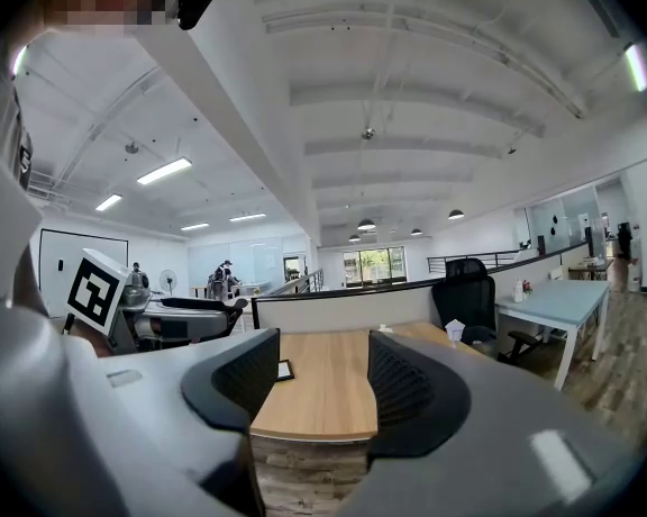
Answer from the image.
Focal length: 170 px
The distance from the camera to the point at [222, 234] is 5.86 m.
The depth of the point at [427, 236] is 6.29 m.
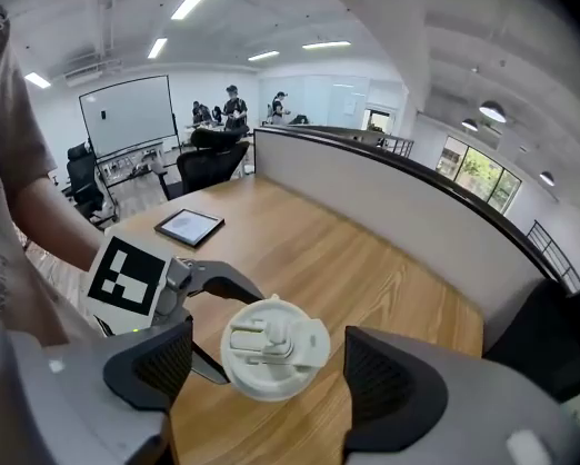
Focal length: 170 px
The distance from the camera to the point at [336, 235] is 0.57 m.
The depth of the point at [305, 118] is 5.00 m.
